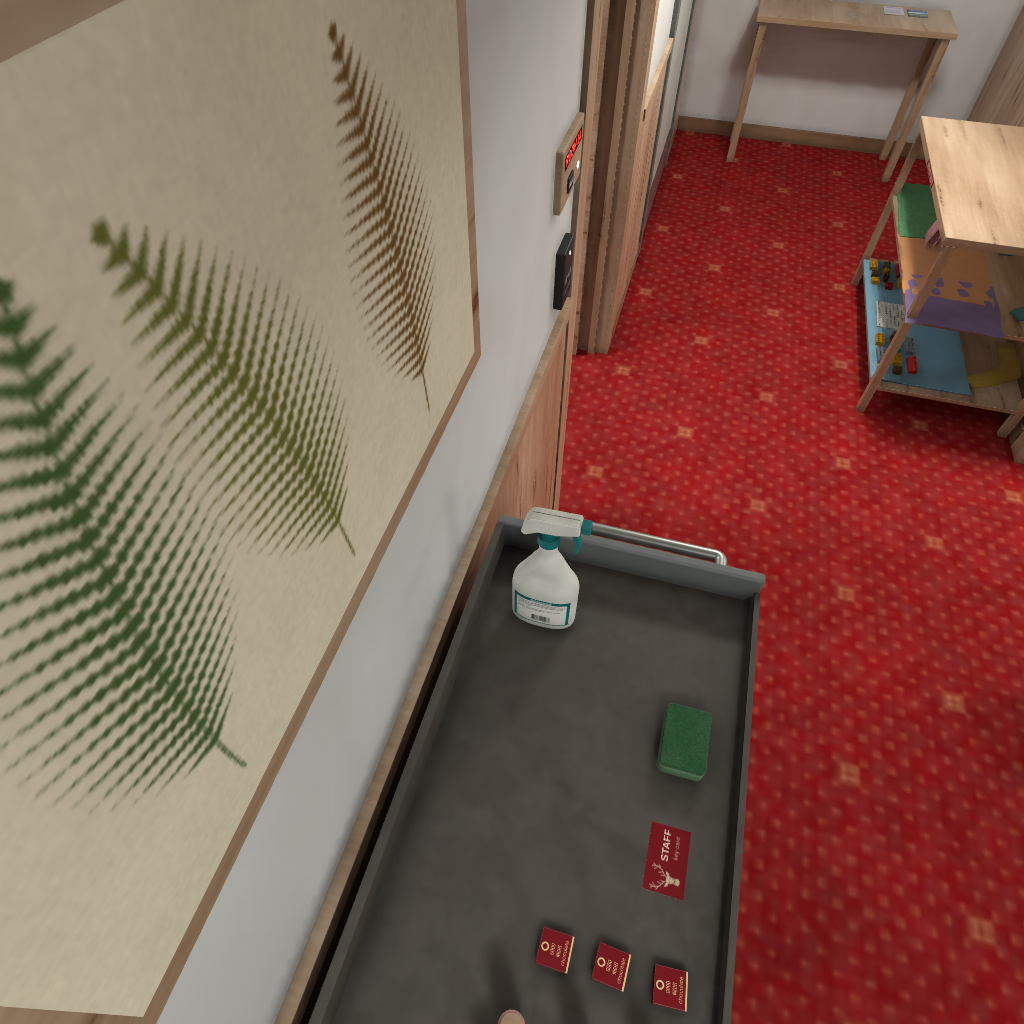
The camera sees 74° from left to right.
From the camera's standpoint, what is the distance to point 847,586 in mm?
2325

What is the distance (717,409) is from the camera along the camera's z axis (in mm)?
2863

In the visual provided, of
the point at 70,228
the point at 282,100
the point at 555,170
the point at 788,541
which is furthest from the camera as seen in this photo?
the point at 788,541

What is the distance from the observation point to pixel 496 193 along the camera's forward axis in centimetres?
93.3

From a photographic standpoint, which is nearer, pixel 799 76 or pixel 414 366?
pixel 414 366

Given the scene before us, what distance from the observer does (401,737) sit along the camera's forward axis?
100.4 cm

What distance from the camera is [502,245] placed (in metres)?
1.020

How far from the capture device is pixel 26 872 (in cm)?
33.3

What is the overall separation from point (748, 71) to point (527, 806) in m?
4.306

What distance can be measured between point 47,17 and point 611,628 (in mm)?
1010

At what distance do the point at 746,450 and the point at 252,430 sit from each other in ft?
8.333

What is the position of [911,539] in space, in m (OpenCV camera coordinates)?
(1.439, 0.099, 2.448)

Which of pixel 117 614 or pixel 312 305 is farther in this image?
pixel 312 305

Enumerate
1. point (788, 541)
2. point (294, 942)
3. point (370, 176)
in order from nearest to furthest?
point (370, 176) → point (294, 942) → point (788, 541)

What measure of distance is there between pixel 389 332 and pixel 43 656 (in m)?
0.396

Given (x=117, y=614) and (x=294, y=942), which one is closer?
(x=117, y=614)

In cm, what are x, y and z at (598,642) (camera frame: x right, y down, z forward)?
(14.1, 21.3, 111.1)

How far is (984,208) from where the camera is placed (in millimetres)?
2362

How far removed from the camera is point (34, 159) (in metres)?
0.258

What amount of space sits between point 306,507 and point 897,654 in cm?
219.5

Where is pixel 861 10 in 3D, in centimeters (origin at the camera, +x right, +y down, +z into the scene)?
(188.9, -271.1, 367.3)

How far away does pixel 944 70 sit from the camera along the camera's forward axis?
3.902 meters

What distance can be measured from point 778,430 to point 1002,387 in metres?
0.904
